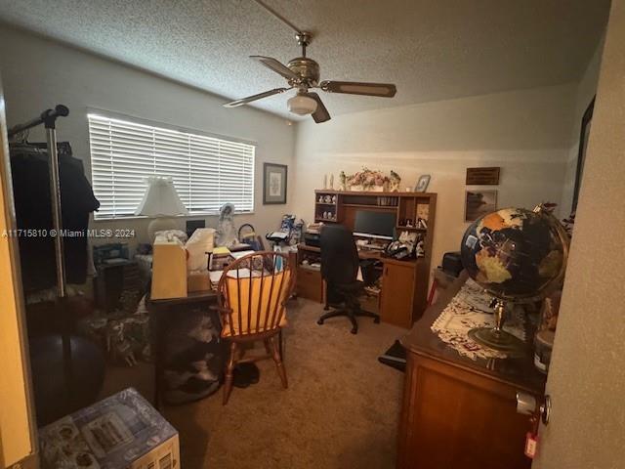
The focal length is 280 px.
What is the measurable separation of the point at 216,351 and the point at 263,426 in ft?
1.88

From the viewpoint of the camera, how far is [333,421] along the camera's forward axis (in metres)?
1.66

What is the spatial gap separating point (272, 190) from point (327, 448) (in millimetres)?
3075

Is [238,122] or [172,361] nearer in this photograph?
[172,361]

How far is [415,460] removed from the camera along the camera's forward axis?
1.03m

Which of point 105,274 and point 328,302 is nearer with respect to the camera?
point 105,274

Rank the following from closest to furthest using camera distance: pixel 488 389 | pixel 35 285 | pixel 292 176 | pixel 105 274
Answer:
pixel 488 389, pixel 35 285, pixel 105 274, pixel 292 176

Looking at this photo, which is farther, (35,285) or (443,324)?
(35,285)

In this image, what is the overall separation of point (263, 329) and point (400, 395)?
105 cm

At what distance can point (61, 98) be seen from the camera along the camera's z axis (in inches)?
82.2

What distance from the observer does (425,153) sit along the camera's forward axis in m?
3.08

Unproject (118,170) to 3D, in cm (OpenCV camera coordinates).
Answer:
(-174, -57, 248)

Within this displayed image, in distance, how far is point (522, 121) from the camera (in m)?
2.54

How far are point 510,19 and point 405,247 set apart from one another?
1.96 metres

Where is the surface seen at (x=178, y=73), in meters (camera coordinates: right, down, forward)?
(-1.22, -1.46, 2.50)

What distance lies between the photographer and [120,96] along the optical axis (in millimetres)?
2379

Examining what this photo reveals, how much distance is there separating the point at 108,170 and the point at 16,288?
8.01 feet

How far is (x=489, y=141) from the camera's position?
271 centimetres

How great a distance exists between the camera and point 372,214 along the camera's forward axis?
3.35 meters

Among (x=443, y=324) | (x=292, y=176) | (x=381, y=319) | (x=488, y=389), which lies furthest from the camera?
(x=292, y=176)

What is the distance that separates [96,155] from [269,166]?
1935mm

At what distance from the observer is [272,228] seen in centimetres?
402

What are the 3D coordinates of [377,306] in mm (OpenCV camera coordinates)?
(762, 843, 3238)
